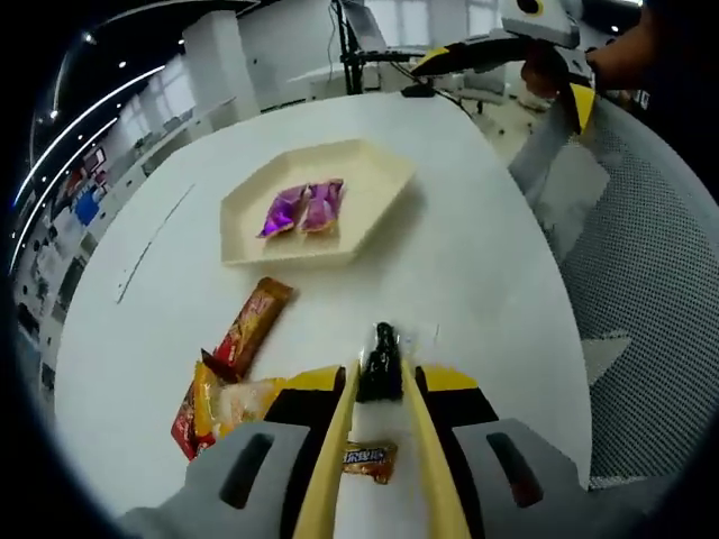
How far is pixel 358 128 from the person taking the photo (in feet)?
1.284

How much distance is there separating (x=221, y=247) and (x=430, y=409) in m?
0.204

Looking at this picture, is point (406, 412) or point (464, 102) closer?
point (406, 412)

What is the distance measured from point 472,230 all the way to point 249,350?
0.697ft

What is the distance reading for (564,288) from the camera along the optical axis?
0.519ft

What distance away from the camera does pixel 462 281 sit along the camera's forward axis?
0.176 metres

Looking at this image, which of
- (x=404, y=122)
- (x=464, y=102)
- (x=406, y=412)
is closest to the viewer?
(x=406, y=412)

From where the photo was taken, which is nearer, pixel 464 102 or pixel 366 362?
pixel 366 362

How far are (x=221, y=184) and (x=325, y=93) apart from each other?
1962mm

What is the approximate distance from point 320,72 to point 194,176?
1970 mm

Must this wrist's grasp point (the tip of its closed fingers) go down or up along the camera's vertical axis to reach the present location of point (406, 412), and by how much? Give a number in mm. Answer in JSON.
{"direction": "down", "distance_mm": 39}

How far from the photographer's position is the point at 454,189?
24.7 centimetres

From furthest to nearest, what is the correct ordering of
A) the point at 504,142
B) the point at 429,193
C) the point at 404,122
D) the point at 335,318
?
1. the point at 504,142
2. the point at 404,122
3. the point at 429,193
4. the point at 335,318

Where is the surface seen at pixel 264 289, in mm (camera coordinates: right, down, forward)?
(-91, 19, 175)

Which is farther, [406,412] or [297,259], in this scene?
[297,259]

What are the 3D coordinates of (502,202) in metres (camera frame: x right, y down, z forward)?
(0.137, -0.069, 0.228)

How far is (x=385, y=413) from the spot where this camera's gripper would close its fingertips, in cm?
4.1

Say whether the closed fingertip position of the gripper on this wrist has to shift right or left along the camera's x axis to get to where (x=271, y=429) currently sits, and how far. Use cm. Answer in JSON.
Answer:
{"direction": "left", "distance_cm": 2.9}

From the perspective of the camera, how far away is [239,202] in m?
0.248

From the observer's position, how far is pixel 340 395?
0.080 m

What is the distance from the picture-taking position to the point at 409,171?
0.220 meters

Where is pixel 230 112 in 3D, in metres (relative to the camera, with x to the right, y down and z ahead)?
(-2.406, -2.504, 2.724)

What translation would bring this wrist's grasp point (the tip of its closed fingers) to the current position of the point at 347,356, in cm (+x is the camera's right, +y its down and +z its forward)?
(-1.7, 1.0, 2.5)

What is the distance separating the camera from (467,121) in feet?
1.273

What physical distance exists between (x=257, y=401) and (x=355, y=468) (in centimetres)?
7.2

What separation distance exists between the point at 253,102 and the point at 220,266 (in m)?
4.549

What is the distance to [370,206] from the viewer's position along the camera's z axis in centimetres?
23.4
